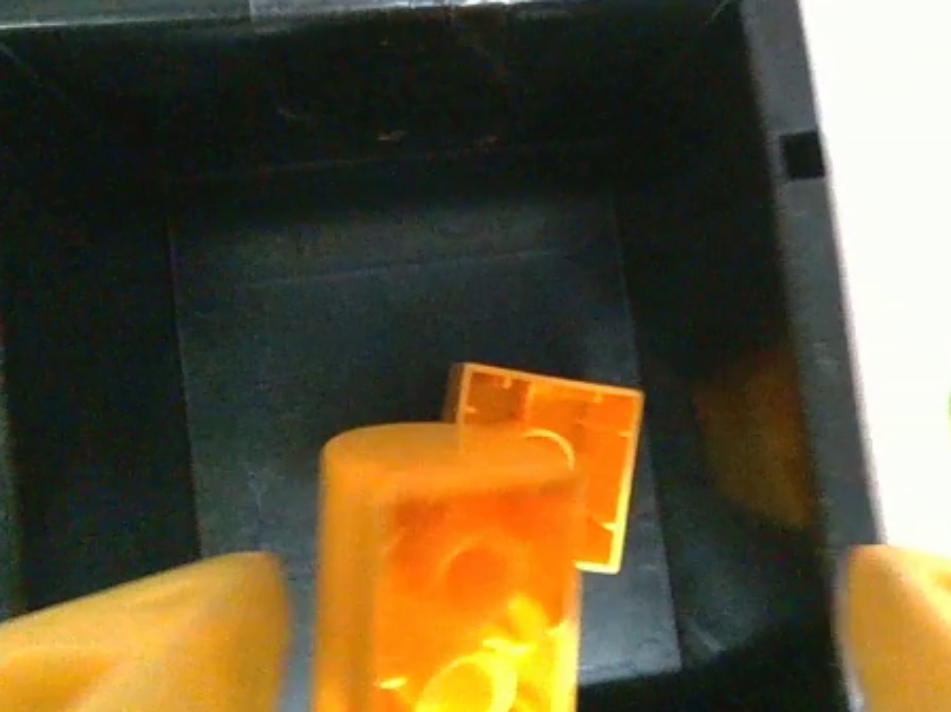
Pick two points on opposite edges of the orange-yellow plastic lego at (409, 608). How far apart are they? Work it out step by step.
Physical span ~ 3.2 cm
Edges: (318, 606), (576, 613)
Apparent span = sqrt((576 - 318)**2 + (613 - 606)**2) = 258 px
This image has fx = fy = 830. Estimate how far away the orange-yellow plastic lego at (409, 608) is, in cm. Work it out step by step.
Distance from the camera = focal length * physical span / apparent span = 830 * 3.2 / 258 = 10.3 cm
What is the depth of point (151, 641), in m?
0.070
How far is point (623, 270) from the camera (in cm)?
18.9
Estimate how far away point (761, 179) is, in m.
0.120
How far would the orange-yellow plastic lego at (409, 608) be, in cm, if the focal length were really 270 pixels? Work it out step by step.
Distance from the camera = focal length * physical span / apparent span = 270 * 3.2 / 258 = 3.3 cm
